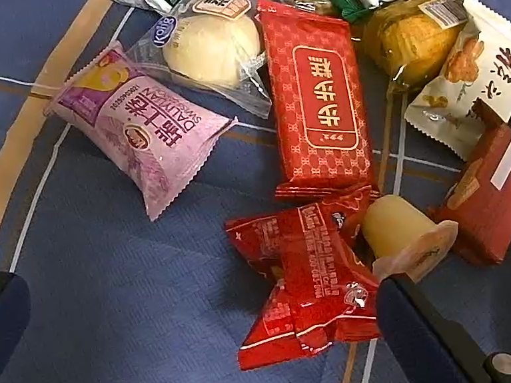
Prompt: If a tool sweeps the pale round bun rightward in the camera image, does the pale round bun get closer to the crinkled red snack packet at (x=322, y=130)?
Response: yes

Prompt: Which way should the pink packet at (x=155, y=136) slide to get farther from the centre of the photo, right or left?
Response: left

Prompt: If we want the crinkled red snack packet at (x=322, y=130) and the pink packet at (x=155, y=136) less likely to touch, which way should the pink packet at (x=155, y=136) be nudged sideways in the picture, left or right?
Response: left

